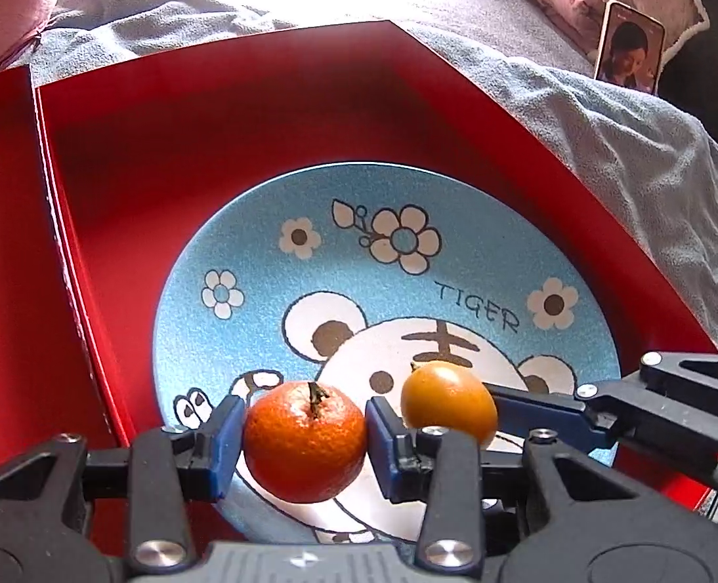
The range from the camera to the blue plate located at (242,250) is 220 millimeters.
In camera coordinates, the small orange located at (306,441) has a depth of 126 millimeters.
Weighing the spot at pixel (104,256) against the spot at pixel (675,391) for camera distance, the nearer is the spot at pixel (675,391).
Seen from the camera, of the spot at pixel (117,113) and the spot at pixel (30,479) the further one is the spot at pixel (117,113).
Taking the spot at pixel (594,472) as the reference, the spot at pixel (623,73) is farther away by 355 millimeters.
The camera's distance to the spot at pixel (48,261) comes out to 175 millimeters.
